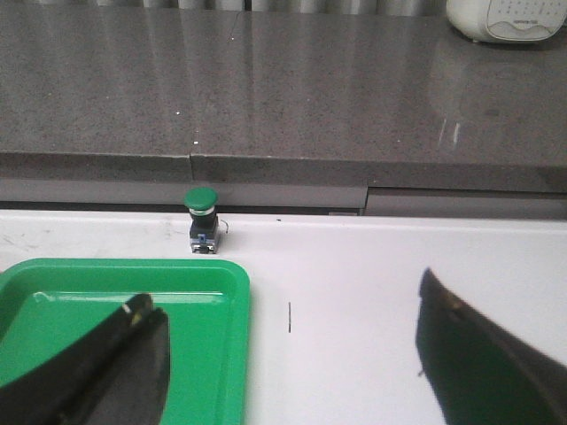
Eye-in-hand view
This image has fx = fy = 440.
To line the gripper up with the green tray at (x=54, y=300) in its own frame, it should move 246mm left and 192mm down.
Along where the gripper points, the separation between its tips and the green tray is 302mm.
